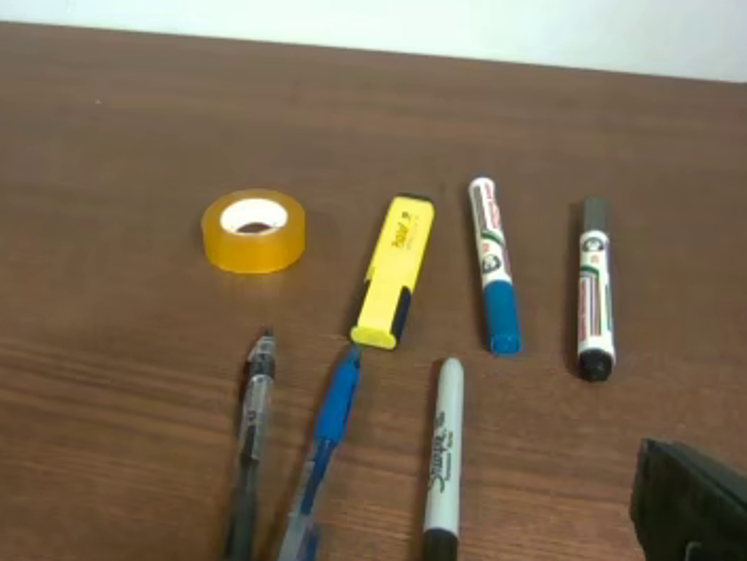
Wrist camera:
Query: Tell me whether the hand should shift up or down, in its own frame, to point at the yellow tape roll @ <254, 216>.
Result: In gripper coordinates, the vertical direction toward the yellow tape roll @ <254, 216> is down.
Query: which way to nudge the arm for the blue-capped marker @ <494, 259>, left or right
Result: Looks like right.
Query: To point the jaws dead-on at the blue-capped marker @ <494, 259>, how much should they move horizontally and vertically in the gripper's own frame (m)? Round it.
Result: The in-plane displacement from the gripper axis to the blue-capped marker @ <494, 259> amounts to 0.10 meters to the right and 0.09 meters down.
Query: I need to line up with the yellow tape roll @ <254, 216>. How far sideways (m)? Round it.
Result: Just about 0.03 meters to the left.
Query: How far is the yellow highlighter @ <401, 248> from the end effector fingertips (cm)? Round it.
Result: That's about 28 centimeters.
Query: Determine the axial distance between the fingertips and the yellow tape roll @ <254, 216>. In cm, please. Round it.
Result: 28 centimeters or so.
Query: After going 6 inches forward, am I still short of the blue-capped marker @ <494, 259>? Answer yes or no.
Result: Yes
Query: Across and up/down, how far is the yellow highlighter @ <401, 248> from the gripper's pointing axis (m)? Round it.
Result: Go 0.05 meters to the right and 0.09 meters down.
